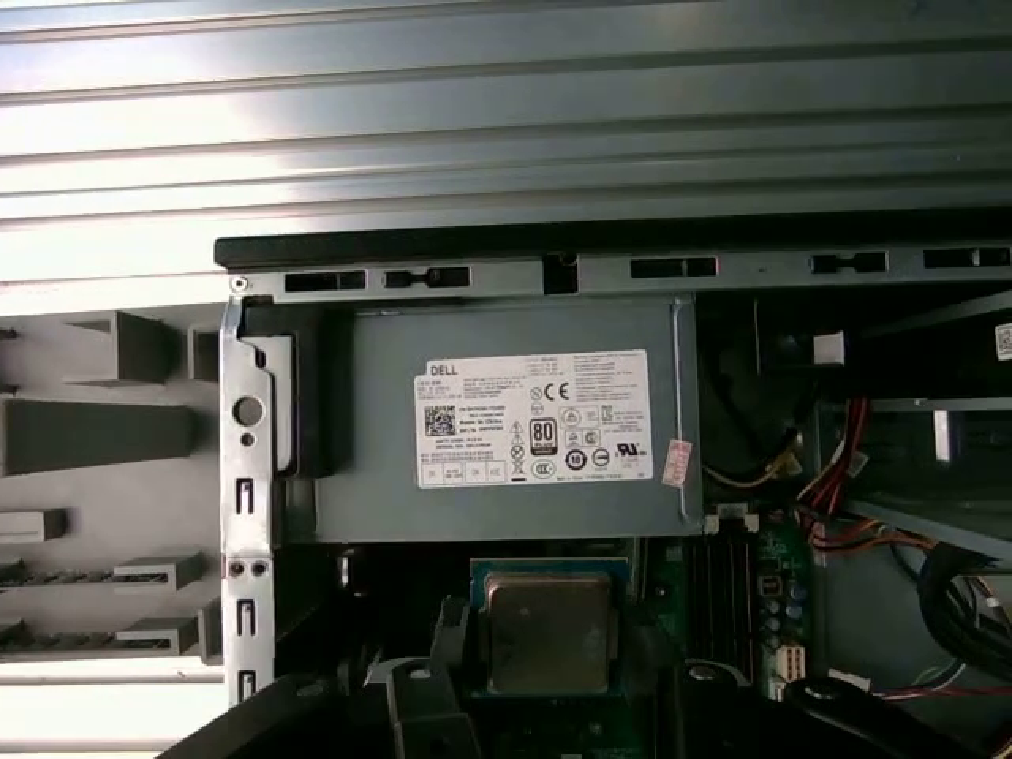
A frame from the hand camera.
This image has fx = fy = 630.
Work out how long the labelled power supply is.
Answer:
11.7 centimeters
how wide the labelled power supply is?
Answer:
7.7 centimeters
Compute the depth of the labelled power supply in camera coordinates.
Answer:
20.9 centimeters
